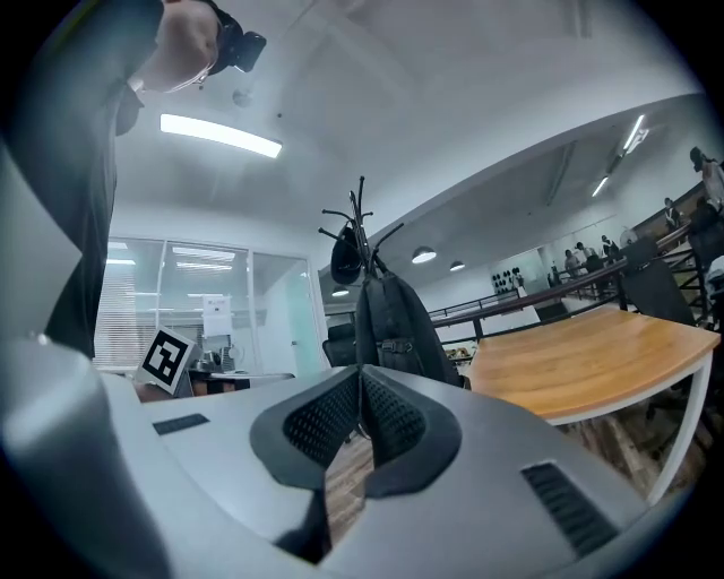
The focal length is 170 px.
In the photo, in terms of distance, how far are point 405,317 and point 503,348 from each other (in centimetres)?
82.9

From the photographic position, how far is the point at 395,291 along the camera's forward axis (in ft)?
1.700

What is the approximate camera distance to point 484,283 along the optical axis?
16.066 feet

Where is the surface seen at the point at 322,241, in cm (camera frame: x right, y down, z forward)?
(-67.9, -71.6, 266.3)

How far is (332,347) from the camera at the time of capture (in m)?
1.828

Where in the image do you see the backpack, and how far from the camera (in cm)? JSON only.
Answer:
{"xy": [394, 321], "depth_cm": 46.9}

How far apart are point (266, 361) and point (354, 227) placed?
6.375 ft

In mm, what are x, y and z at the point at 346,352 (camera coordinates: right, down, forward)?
(-207, 745, 1837)

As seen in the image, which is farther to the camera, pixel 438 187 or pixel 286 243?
pixel 286 243

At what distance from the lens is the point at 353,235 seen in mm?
736

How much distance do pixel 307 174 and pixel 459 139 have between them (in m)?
2.093

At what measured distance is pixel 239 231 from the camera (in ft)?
6.357

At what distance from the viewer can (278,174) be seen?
2.083 m

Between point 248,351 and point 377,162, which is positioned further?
point 377,162

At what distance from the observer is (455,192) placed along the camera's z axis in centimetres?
138.6

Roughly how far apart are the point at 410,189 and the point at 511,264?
4.951m

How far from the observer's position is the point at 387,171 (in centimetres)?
187.1

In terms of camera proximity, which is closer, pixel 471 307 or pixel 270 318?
pixel 270 318
